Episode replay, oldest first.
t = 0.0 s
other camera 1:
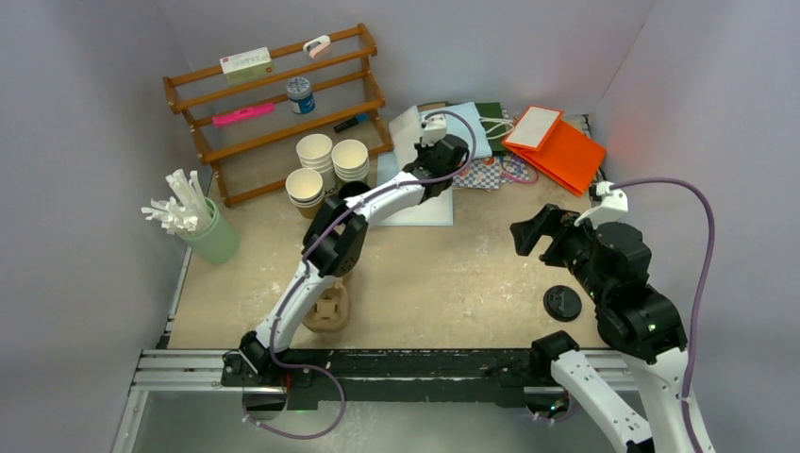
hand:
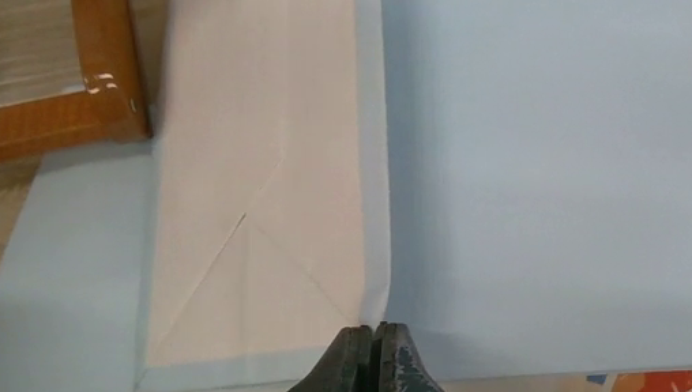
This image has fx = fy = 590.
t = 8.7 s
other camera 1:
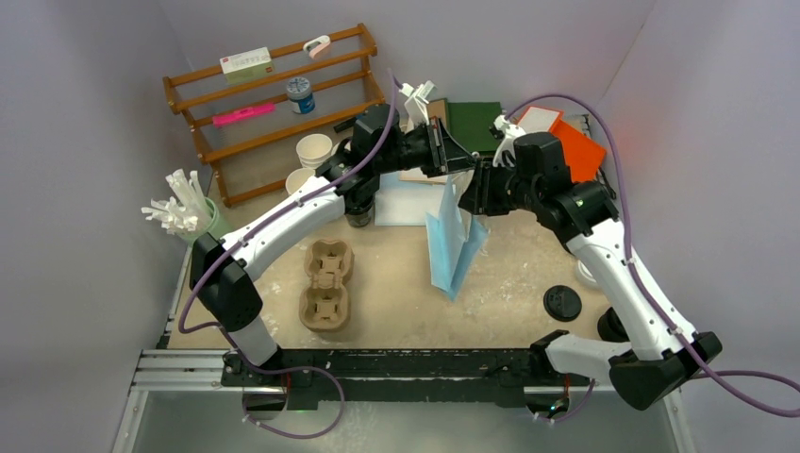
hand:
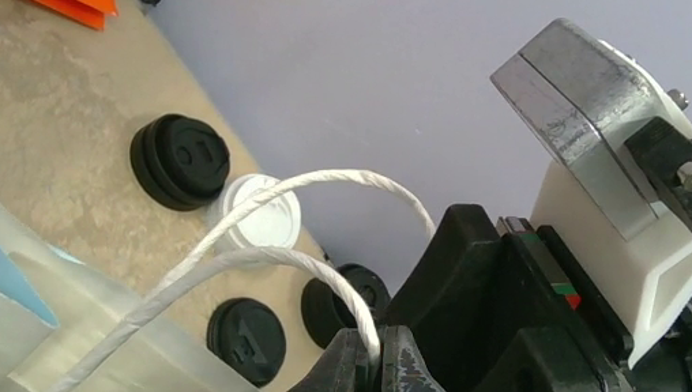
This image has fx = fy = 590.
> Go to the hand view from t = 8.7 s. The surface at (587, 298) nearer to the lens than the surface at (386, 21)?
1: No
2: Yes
2
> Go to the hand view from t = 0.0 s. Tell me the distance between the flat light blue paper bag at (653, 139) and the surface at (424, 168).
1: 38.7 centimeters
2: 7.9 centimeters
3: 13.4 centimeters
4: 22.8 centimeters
2
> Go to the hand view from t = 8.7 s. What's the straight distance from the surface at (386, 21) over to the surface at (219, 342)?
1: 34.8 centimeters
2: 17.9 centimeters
1
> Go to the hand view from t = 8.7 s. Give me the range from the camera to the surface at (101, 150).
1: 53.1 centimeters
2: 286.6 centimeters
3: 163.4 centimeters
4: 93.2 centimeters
1
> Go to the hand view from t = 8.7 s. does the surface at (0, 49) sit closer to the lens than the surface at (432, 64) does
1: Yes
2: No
1
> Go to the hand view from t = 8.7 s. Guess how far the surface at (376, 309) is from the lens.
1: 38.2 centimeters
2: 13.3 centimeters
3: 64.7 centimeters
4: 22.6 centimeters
3
